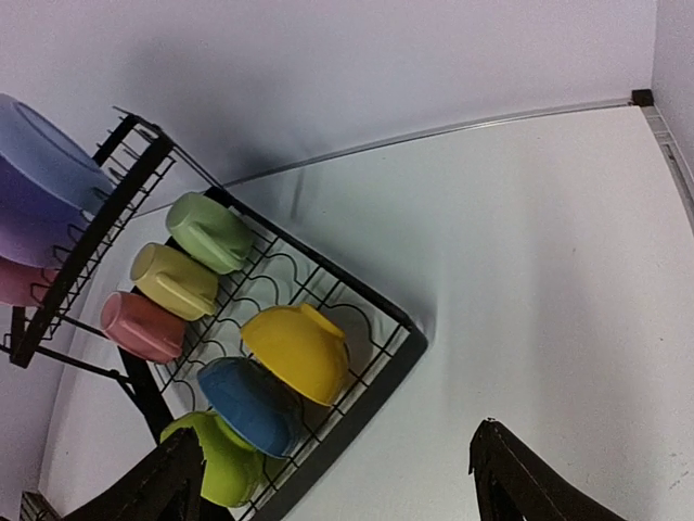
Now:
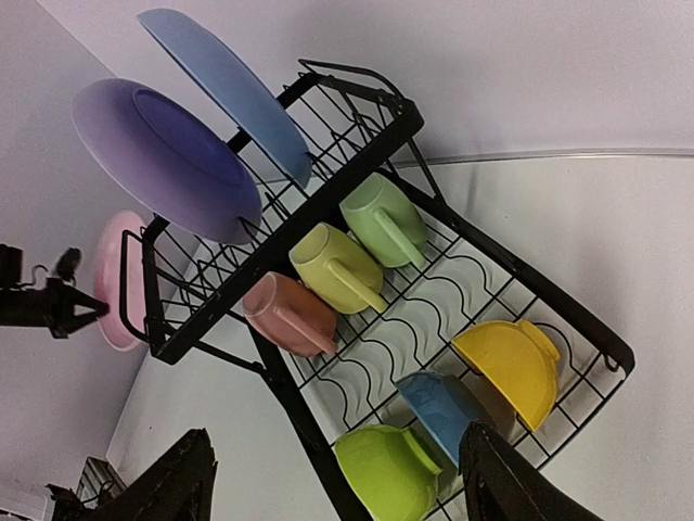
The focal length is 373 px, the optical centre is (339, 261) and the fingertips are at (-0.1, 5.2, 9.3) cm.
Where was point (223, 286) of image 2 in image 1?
[45, 299]
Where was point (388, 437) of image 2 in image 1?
[199, 422]
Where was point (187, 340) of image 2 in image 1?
[29, 346]
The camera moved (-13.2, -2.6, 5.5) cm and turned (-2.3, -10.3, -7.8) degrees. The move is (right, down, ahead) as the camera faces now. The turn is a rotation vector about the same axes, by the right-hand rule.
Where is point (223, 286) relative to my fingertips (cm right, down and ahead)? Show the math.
In image 1: (45, 299)
Lens distortion: too large to triangulate
Estimated depth: about 24.1 cm
Right of the camera: about -7.7 cm
Down from the camera: about 1.6 cm
From the fingertips = (right, down, depth) - fingertips = (-7.7, 1.6, 24.1) - (-0.1, 5.2, 9.3) = (-7.6, -3.6, 14.8) cm
Between the fingers? no
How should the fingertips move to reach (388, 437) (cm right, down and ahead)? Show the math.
In image 1: (199, 422)
Lens distortion: too large to triangulate
Estimated depth: about 28.7 cm
Right of the camera: about 4.2 cm
Down from the camera: about 14.8 cm
From the fingertips = (right, down, depth) - fingertips = (4.2, 14.8, 28.7) - (-0.1, 5.2, 9.3) = (4.3, 9.6, 19.4) cm
Between the fingers? no
